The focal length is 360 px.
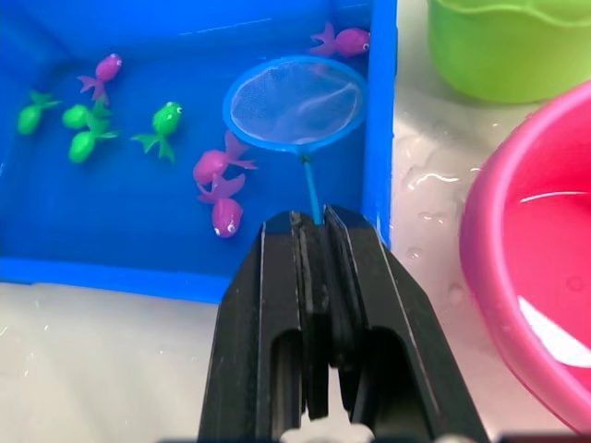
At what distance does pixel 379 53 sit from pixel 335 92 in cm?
2.8

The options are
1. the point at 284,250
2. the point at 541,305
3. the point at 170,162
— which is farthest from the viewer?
the point at 170,162

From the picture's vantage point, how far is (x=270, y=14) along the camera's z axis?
228 millimetres

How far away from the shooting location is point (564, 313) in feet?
0.54

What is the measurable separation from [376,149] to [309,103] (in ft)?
0.15

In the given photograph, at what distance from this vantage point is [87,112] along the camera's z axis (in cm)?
25.9

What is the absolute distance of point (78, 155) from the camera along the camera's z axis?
0.815 ft

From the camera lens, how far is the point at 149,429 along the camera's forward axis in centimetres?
19.9

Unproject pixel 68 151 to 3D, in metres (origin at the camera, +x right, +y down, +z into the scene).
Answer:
(-0.166, -0.049, 0.261)

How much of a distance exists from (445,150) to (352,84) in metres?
0.07

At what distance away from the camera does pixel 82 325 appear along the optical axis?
231 mm

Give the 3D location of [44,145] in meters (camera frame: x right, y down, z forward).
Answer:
(-0.194, -0.057, 0.276)

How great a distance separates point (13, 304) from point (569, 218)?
1.140 feet

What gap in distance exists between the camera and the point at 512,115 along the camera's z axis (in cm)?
20.3

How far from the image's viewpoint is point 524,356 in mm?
100

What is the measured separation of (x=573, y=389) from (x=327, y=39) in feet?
0.71

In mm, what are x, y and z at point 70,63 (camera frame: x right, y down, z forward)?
(-177, -122, 280)

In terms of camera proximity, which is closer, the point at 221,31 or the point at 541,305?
the point at 541,305

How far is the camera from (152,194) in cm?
23.1

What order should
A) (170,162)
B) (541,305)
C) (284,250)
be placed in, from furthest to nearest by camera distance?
(170,162) → (541,305) → (284,250)

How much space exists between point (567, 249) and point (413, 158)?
0.295 ft

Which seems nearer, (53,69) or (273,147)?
(273,147)

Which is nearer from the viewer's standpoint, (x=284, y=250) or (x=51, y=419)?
(x=284, y=250)
